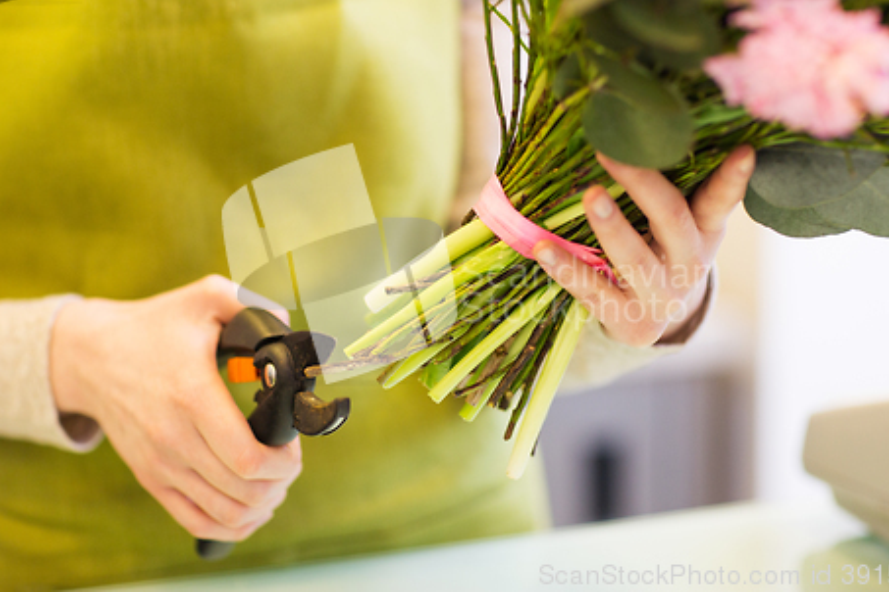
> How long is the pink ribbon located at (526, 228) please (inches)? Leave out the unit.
2.7
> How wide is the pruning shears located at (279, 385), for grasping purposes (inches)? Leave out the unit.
2.3
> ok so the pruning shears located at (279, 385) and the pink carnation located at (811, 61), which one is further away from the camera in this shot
pruning shears
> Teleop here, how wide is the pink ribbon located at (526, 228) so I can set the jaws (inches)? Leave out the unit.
0.6
